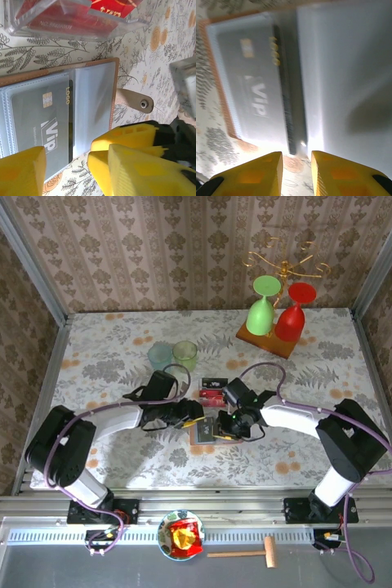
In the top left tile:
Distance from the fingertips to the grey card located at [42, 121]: 1.8 inches.
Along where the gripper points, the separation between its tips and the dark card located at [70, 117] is 2.3 inches.
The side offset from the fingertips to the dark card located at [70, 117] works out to 0.2 inches left.
